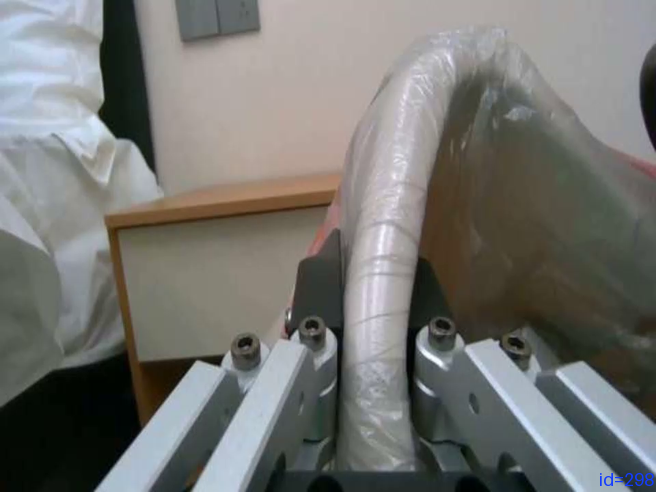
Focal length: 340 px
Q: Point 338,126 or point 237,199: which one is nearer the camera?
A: point 237,199
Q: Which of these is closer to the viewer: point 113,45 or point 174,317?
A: point 174,317
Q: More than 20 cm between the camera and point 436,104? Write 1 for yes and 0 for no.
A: 0
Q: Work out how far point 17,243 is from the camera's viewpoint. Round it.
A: 24 cm
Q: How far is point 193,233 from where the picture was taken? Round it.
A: 44 cm
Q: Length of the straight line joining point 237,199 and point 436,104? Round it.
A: 36 cm
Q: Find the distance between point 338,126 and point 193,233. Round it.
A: 40 cm
